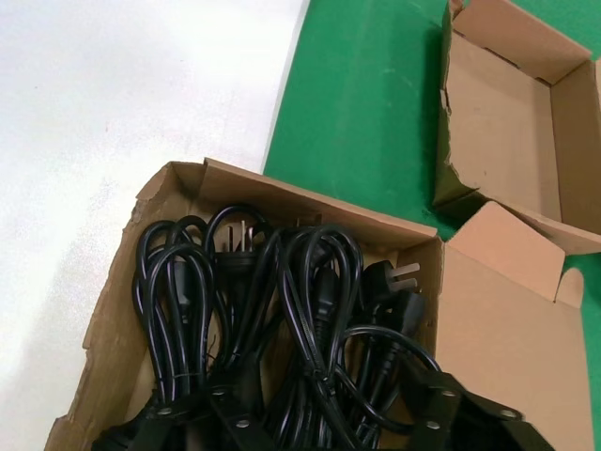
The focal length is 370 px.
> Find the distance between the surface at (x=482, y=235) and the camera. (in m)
About 0.297 m.
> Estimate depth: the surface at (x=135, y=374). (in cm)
About 22.9 cm.
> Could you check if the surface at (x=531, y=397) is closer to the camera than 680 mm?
Yes.
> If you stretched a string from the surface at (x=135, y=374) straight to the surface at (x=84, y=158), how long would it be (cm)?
About 15.1 cm.
